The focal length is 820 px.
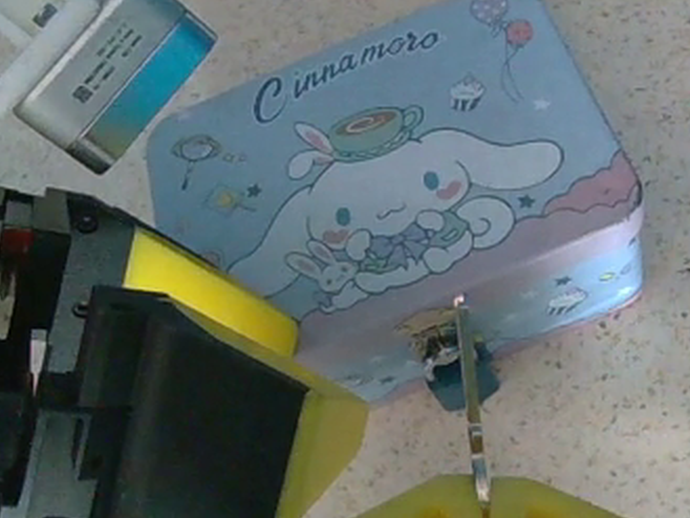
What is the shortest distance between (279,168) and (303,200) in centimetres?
1.9

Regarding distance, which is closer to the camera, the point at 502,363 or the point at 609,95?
the point at 502,363

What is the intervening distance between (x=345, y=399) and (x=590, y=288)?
13.8cm

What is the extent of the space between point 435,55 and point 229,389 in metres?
0.189

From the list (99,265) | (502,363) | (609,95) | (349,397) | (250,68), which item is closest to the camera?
(349,397)

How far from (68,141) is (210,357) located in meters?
0.057

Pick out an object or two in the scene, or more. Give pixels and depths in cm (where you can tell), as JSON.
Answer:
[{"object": "tiny dark padlock", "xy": [456, 376]}, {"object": "thin key", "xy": [475, 428]}, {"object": "tin", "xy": [414, 154], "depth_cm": 30.5}]

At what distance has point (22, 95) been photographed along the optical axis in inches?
7.16

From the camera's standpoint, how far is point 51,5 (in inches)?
7.54

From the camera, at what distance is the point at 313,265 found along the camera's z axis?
29.9 centimetres

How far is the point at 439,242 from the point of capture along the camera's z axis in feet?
0.935

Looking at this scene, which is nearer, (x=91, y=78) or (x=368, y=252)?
(x=91, y=78)

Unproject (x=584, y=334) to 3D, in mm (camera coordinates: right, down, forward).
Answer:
(98, 31, 329)

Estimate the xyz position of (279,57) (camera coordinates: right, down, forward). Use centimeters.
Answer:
(-3.5, -11.2, 46.2)

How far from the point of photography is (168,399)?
174mm

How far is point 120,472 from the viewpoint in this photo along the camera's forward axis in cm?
17.8

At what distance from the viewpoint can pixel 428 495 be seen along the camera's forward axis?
3.39 inches

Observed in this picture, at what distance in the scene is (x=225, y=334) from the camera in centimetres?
18.9
